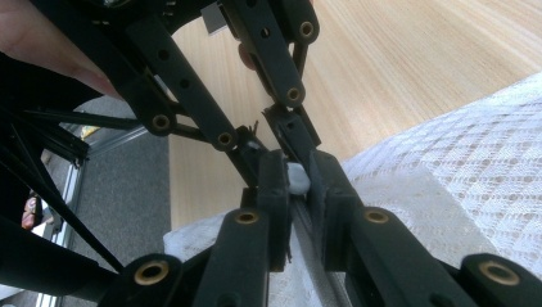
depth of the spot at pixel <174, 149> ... 18.1 centimetres
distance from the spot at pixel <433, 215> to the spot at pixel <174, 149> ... 14.8 centimetres
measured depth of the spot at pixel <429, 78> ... 14.8 centimetres
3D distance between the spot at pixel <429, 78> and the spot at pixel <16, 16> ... 17.1 centimetres
